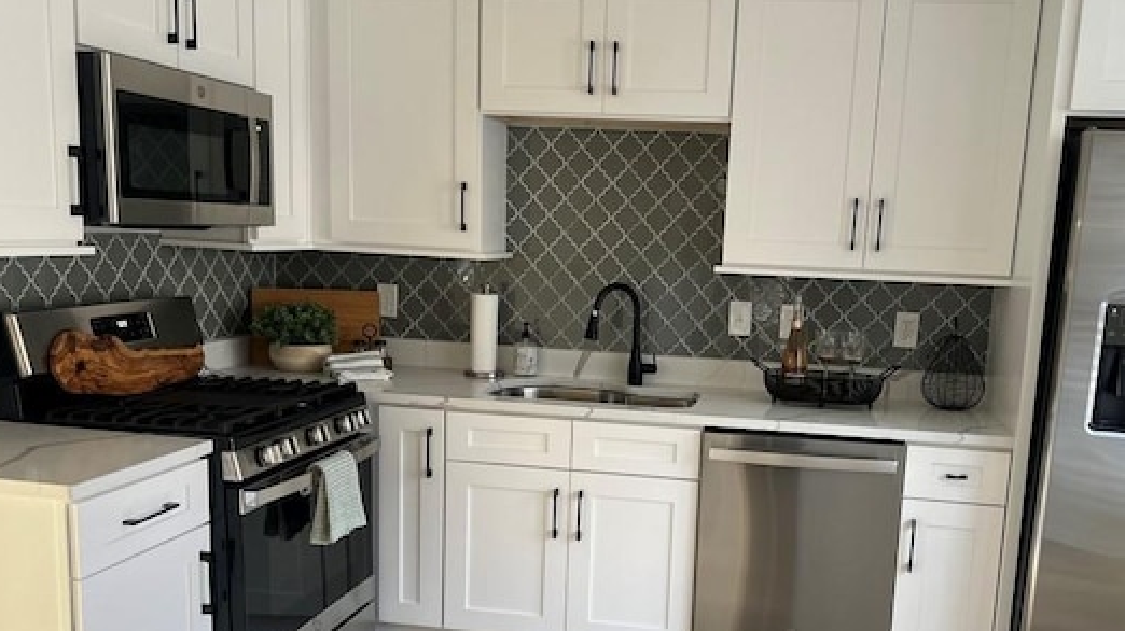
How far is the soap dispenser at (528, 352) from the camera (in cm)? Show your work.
Endpoints: (527, 321), (526, 376)
Physical span ≈ 20.1 cm
Span in the image = √((527 - 526)² + (376 - 321)²) = 55 px
Focal length ≈ 1010 px
Distance = focal length × physical span / span in the image = 1010 × 20.1 / 55 = 369.1 cm
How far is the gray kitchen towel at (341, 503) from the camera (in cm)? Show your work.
Endpoints: (338, 451), (338, 541)
Physical span ≈ 25.0 cm
Span in the image = 541 - 451 = 90 px
Distance = focal length × physical span / span in the image = 1010 × 25.0 / 90 = 280.6 cm
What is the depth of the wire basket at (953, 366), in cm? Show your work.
Endpoints: (953, 321), (953, 411)
Physical span ≈ 30.7 cm
Span in the image = 411 - 321 = 90 px
Distance = focal length × physical span / span in the image = 1010 × 30.7 / 90 = 344.5 cm
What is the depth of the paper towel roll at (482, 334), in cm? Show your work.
Endpoints: (484, 291), (482, 378)
Physical span ≈ 31.2 cm
Span in the image = √((484 - 482)² + (378 - 291)²) = 87 px
Distance = focal length × physical span / span in the image = 1010 × 31.2 / 87 = 362.2 cm
